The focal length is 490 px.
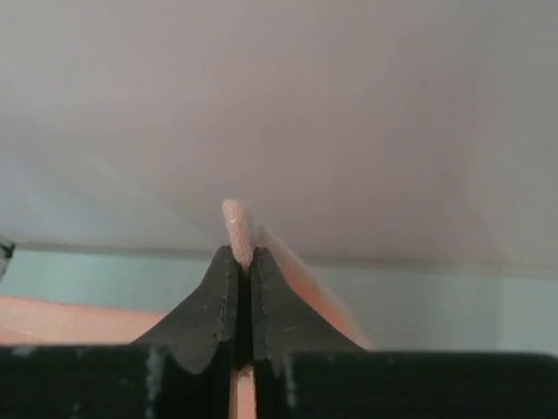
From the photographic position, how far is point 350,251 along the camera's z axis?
19.15 inches

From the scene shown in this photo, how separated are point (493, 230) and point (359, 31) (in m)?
0.219

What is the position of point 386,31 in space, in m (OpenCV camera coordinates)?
(0.053, -0.087, 0.244)

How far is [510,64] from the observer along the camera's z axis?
0.247 meters

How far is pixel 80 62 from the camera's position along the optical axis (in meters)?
0.310

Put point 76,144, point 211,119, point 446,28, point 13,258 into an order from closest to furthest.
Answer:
point 446,28 → point 211,119 → point 76,144 → point 13,258

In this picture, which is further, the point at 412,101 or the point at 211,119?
the point at 211,119

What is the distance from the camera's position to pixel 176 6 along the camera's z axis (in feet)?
0.836

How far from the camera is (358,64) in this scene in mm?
267

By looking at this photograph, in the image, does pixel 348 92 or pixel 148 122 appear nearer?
pixel 348 92

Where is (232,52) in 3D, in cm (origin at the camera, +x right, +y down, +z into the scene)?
(-2.7, -8.9, 27.8)

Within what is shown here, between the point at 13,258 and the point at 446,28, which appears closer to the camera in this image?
the point at 446,28

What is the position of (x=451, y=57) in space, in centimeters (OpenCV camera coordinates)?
(8.6, -7.6, 25.1)

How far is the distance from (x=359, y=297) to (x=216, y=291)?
407 millimetres

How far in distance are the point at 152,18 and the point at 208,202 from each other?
218 mm

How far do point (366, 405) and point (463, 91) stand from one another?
264mm

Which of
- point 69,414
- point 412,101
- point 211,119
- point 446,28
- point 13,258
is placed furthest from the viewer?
point 13,258

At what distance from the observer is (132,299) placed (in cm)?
60.5

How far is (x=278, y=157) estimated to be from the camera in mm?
365

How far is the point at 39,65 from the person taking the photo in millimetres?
321

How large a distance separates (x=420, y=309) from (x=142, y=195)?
0.287m

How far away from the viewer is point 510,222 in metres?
0.376

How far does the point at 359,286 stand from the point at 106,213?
28.8cm
